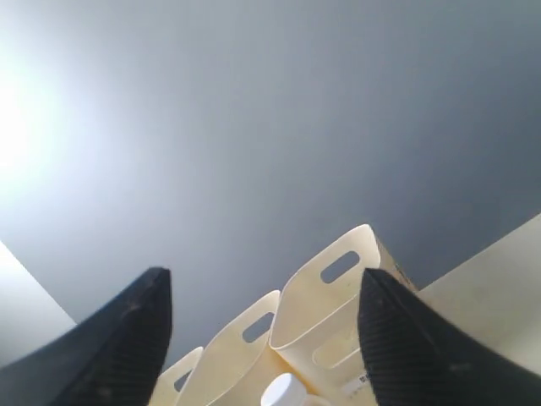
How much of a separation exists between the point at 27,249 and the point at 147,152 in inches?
20.34

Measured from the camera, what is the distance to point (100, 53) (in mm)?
1007

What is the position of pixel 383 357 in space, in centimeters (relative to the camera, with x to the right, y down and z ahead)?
(2.7, 4.1, 10.0)

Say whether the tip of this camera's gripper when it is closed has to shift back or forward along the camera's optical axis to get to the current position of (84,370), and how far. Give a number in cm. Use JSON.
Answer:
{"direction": "back", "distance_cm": 5.2}

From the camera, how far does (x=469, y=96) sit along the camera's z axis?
860 mm

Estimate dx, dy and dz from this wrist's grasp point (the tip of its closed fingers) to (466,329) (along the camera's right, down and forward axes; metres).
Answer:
(0.242, 0.145, 0.395)

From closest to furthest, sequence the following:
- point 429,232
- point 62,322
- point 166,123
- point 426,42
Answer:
point 426,42, point 429,232, point 166,123, point 62,322

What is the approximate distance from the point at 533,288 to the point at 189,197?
770 millimetres

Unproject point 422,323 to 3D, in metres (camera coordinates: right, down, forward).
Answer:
(0.031, 0.028, 0.086)

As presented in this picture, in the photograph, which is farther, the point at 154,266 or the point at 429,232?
the point at 154,266

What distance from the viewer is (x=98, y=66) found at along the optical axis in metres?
1.017

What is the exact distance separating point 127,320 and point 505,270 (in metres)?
0.591

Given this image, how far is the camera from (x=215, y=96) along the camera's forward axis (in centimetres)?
97.5

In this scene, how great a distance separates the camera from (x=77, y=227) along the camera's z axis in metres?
1.164

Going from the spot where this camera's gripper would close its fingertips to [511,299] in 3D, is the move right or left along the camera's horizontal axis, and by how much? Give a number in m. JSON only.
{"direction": "right", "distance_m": 0.291}

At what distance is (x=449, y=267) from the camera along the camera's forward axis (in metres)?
0.955

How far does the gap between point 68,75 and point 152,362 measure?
1094mm

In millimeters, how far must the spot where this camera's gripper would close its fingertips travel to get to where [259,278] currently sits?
980

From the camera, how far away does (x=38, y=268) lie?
124.5 cm

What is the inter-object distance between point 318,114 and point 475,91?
1.055 ft

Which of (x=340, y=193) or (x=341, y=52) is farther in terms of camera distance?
(x=340, y=193)

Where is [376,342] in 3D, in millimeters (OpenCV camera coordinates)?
(27, 39, 104)

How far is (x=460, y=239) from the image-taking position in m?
0.933

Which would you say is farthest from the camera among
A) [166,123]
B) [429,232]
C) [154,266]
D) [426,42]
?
[154,266]

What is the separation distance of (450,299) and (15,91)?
1109 mm

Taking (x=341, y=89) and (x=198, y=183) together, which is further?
(x=198, y=183)

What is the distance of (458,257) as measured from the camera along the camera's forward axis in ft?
3.092
